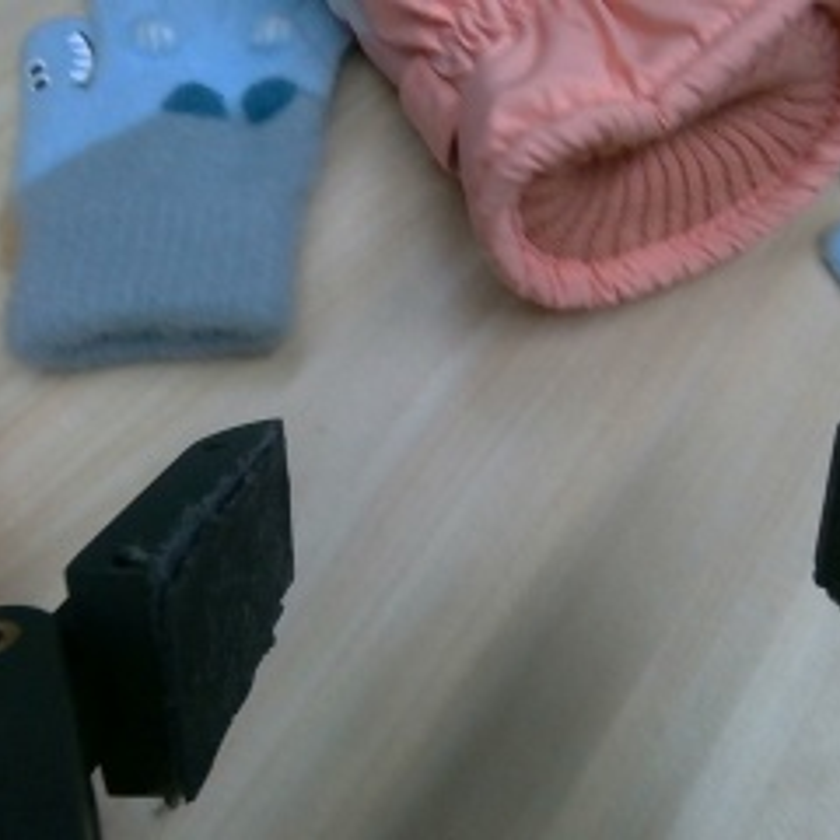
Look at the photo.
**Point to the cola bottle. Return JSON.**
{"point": null}

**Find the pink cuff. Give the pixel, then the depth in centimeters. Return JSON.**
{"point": [659, 159], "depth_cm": 15.0}

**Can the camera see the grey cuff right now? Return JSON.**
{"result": true}

